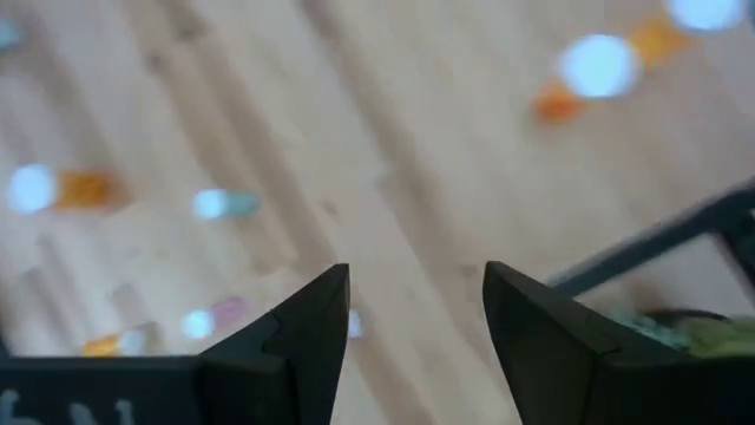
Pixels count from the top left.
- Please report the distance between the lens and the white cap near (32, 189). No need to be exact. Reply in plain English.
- It's about 0.36 m away.
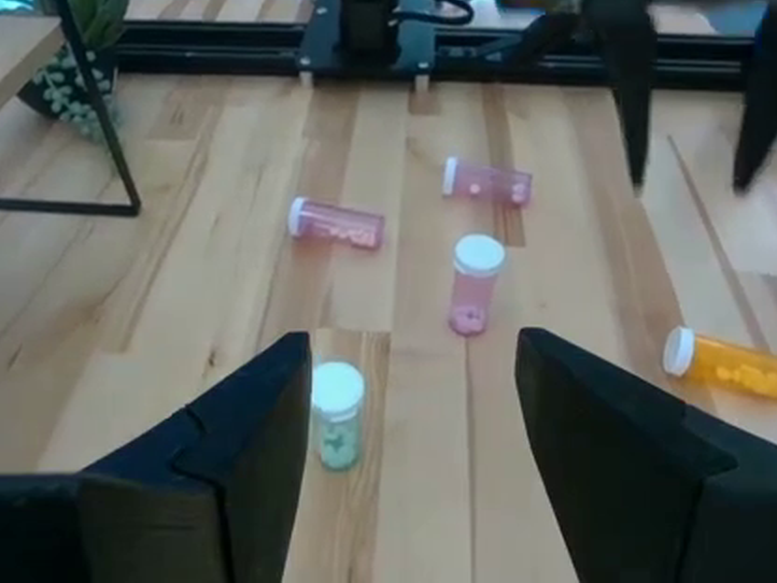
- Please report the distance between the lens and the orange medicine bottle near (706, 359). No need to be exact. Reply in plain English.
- It's about 0.33 m away.
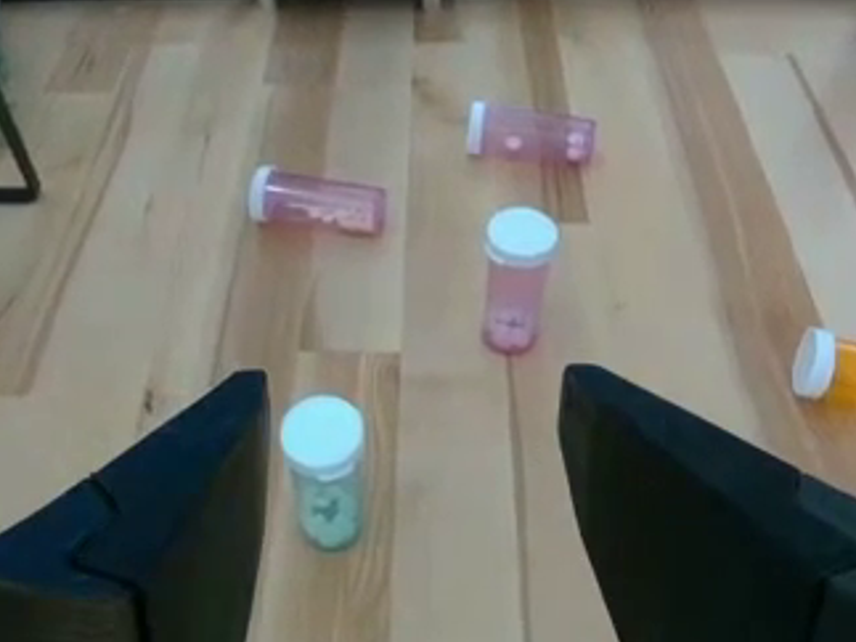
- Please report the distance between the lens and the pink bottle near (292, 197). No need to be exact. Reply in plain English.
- It's about 0.41 m away.
